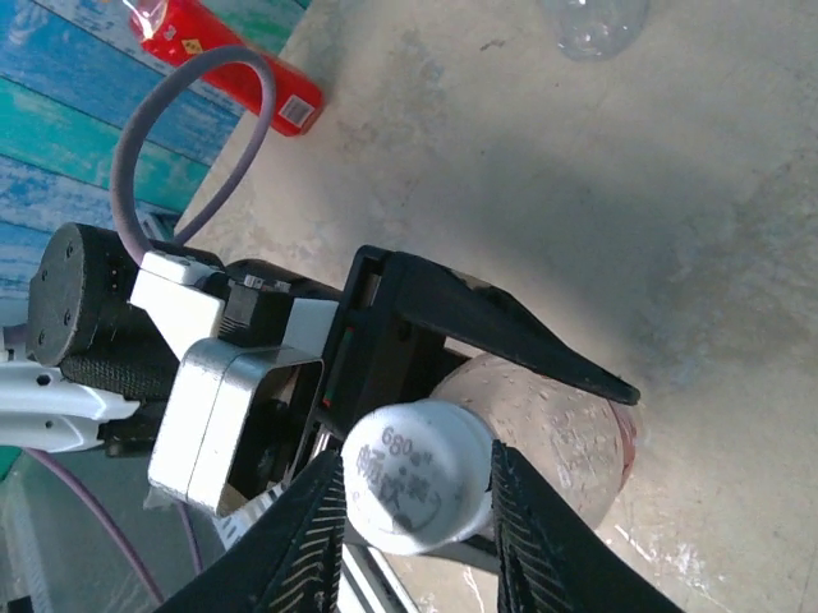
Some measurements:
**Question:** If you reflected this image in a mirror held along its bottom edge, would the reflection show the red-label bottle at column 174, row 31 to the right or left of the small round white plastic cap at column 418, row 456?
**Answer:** left

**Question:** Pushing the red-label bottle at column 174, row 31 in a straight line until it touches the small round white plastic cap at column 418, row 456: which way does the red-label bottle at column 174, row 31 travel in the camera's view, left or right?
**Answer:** right

